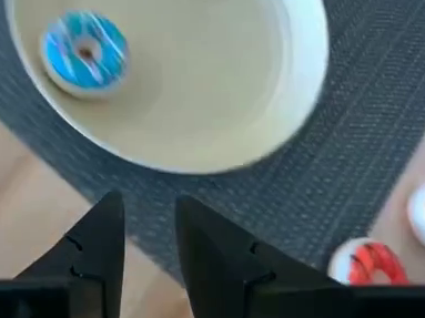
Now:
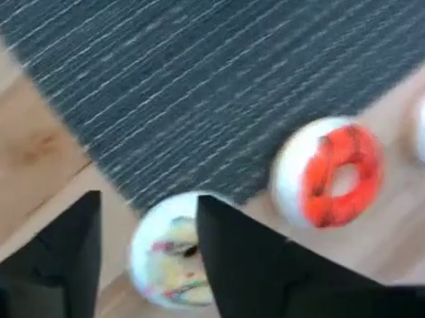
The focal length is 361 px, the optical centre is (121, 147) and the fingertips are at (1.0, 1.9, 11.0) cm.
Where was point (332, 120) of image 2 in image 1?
[353, 240]
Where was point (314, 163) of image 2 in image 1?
[353, 275]
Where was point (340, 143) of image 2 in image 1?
[365, 256]
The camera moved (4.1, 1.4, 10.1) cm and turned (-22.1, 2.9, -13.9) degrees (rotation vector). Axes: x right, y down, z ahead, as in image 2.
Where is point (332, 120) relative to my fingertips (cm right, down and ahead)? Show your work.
Match in image 1: (353, 240)
Lens distortion: small, but the shift is too small to rely on once the turn is undone
Estimated depth: about 15.9 cm
Right of the camera = (x - centre x) * depth / focal length = (332 - 121) * 15.9 / 361 = 9.3 cm
Down from the camera = (y - centre y) * depth / focal length = (120 - 147) * 15.9 / 361 = -1.2 cm
Offset = (right, down, depth) - fingertips = (9.3, -1.2, 15.9) - (1.0, 1.9, 11.0) = (8.3, -3.1, 4.9) cm
Between the fingers? no
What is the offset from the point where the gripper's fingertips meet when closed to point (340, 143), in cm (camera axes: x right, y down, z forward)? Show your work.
Match in image 1: (365, 256)
Lens distortion: small
With the camera's turn undone = (365, 256) rotated by (22.1, -2.9, 13.9) degrees = (311, 162)
Parallax in x = 311 - 340 = -29 px
Pixels from centre = 311 - 121 = 190 px
Depth = (focal length * move right - pixels from centre * move ahead) / parallax = (361 * 4.1 - 190 * 10.1) / (-29) = (1480.1 - 1919) / (-29) = -438.9 / (-29) = 15.1 cm
Right of the camera = (x - centre x) * depth / focal length = (340 - 121) * 15.1 / 361 = 9.2 cm
Down from the camera = (y - centre y) * depth / focal length = (143 - 147) * 15.1 / 361 = -0.2 cm
Offset = (right, down, depth) - fingertips = (9.2, -0.2, 15.1) - (1.0, 1.9, 11.0) = (8.2, -2.1, 4.1) cm
Between the fingers? no
